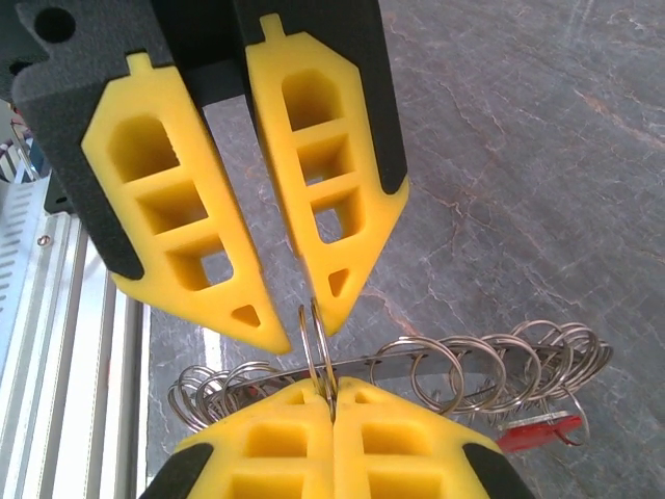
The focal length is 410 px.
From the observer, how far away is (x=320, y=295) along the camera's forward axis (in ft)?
0.295

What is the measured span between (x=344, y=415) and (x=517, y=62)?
1.360ft

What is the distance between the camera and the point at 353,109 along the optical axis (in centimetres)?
8.2

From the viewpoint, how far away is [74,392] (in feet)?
0.898

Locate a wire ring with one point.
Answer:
(322, 344)

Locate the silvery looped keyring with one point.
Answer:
(488, 364)

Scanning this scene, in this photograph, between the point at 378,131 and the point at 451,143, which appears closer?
the point at 378,131

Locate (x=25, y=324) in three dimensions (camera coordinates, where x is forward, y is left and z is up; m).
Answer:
(0.306, 0.237, -0.060)

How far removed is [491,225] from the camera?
0.974 ft

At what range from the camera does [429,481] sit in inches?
2.30

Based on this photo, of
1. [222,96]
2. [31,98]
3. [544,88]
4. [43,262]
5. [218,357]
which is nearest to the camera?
[31,98]

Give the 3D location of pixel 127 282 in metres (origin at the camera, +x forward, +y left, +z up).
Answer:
(0.079, 0.041, -0.007)

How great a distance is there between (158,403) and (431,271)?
202mm

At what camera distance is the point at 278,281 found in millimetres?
296

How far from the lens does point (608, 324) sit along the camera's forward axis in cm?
24.8

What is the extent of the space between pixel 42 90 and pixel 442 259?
25.5 cm

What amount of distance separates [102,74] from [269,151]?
0.032m

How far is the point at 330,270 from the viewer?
89mm

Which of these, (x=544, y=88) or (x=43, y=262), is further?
(x=544, y=88)
